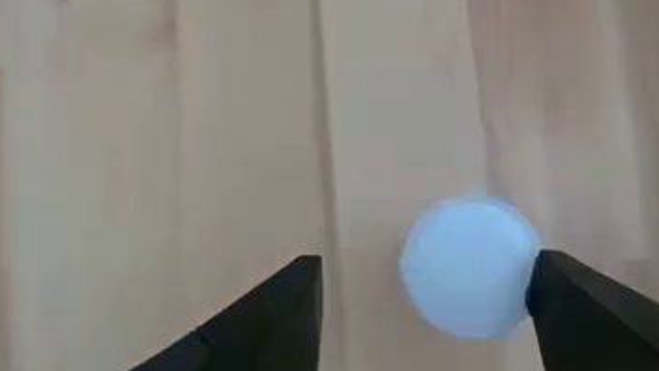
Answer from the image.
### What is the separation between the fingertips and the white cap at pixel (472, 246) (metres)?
0.009m

